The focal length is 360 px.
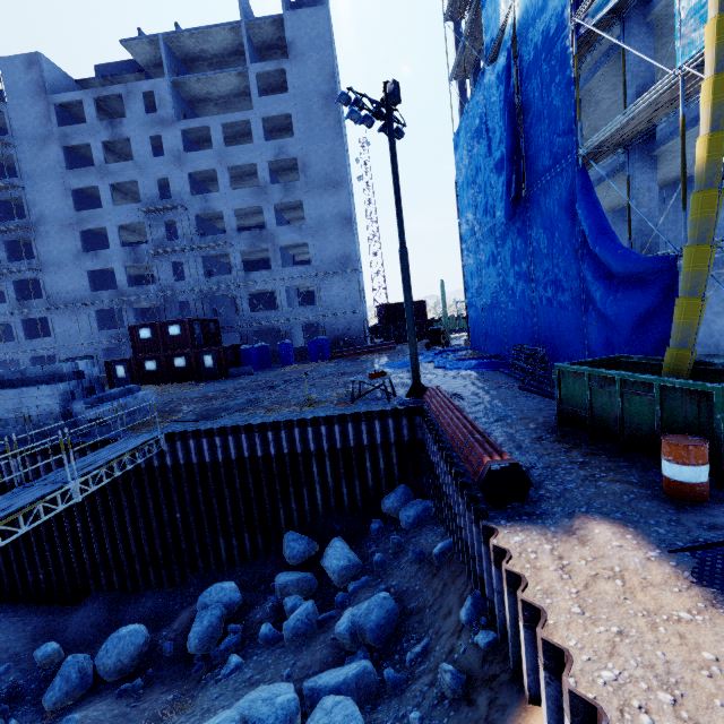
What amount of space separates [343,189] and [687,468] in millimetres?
35625

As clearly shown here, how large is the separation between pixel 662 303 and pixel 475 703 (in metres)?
9.70

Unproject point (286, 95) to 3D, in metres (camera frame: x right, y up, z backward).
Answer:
(-7.14, 25.30, -34.38)

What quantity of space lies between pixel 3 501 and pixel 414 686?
999 cm

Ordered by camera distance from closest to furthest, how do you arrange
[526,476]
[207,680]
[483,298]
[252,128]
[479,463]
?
[526,476] → [479,463] → [207,680] → [483,298] → [252,128]

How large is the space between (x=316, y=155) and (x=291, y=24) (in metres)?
11.8

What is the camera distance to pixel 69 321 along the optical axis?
37594 mm

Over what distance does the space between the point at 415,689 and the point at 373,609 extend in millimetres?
2302

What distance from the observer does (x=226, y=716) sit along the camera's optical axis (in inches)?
220

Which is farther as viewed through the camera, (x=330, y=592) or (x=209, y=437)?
(x=209, y=437)

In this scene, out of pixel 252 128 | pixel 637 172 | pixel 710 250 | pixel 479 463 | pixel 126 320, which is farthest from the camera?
pixel 126 320

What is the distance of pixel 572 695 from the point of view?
120 inches

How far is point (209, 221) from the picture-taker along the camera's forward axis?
39969 mm

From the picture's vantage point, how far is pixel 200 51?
120 ft

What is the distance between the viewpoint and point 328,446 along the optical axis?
44.3 ft

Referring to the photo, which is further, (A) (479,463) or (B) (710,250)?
(B) (710,250)

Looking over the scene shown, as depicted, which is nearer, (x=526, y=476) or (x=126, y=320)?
(x=526, y=476)

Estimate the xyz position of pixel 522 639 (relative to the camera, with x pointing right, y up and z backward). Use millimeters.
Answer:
(1848, -3207, -4180)

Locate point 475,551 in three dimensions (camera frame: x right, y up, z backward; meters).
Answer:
(1.95, -3.25, -6.21)

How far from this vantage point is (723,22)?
6441 millimetres

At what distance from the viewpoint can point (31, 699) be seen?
37.4 feet

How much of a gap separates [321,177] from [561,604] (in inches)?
1490

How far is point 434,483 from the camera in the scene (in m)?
11.2
